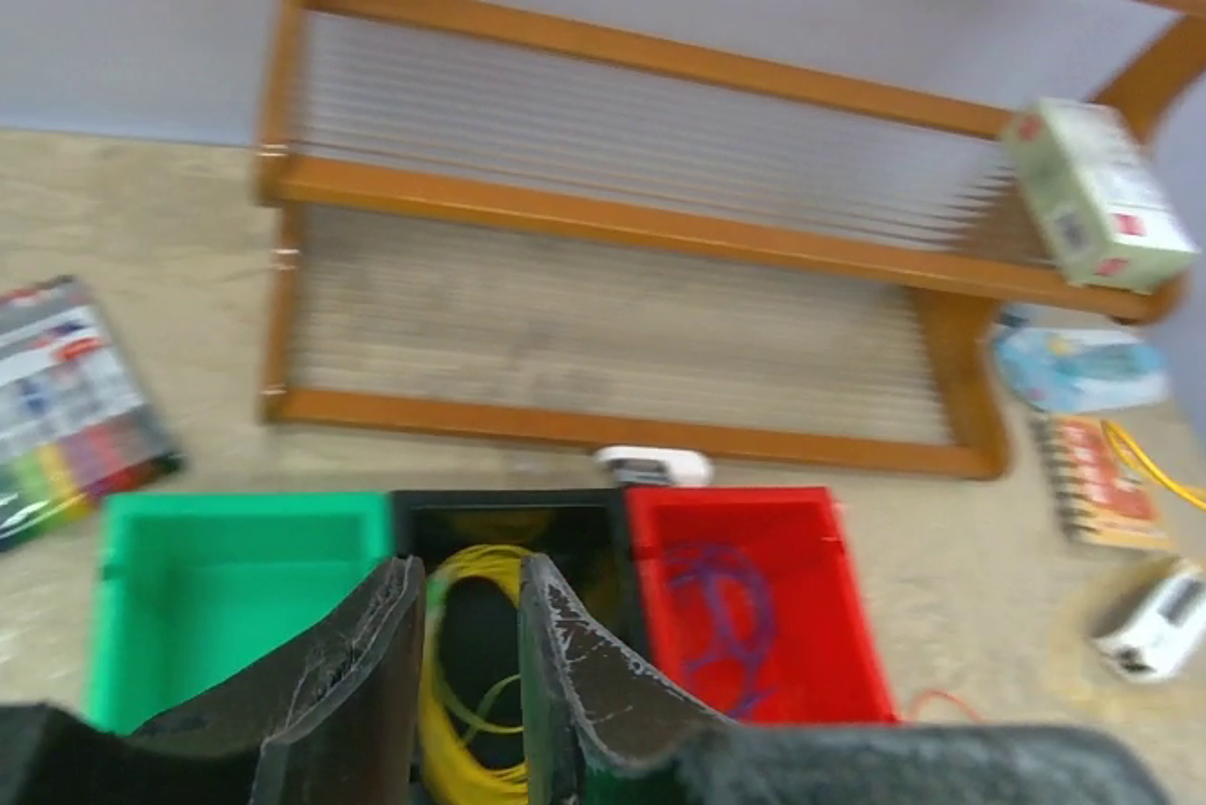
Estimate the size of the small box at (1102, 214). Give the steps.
Actual span: about 12.5 cm
Endpoints: (1038, 100), (1147, 294)
Span in pixels = sqrt((1147 - 1038)^2 + (294 - 100)^2) = 223 px
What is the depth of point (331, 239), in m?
0.513
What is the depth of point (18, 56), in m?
0.461
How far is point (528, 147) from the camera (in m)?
0.495
